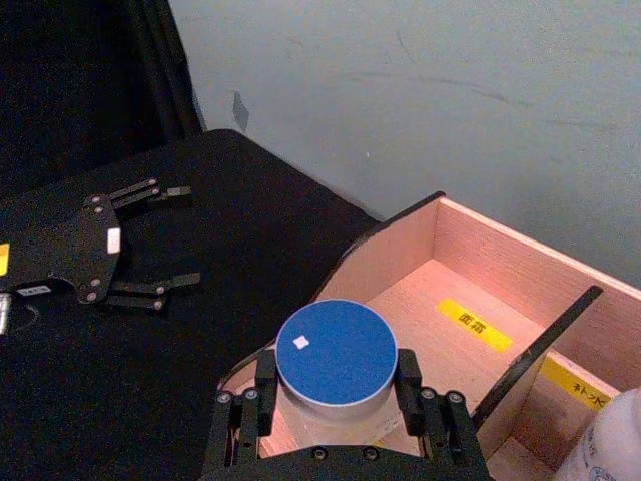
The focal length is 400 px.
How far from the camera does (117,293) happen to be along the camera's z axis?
0.851ft

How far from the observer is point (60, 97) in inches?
27.88

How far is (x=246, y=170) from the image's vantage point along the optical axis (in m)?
0.625

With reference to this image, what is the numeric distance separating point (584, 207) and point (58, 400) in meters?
0.443

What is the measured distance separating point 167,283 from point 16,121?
25.19 inches

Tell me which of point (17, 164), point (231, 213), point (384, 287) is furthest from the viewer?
point (17, 164)

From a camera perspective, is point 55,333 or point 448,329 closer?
point 448,329

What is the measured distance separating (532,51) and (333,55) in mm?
225

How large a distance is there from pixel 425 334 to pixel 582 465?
0.380ft

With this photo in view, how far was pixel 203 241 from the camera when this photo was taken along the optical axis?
0.491m

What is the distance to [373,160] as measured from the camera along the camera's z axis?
45.4 cm

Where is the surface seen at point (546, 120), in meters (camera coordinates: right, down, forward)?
(0.159, -0.083, 0.272)

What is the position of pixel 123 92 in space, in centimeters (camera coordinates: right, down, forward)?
(-38.4, -29.2, 77.2)

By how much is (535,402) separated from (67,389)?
0.361 m

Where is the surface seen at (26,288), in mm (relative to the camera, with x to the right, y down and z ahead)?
(-193, 31, 258)

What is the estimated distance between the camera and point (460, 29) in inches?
11.59

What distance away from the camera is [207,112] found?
33.53 inches

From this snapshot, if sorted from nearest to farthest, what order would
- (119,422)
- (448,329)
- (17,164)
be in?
(448,329)
(119,422)
(17,164)

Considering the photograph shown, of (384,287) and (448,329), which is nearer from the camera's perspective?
(448,329)

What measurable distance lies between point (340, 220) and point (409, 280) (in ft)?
0.711

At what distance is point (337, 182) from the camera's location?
1.777 ft

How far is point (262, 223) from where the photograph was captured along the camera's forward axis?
507mm

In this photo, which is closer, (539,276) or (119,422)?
(539,276)
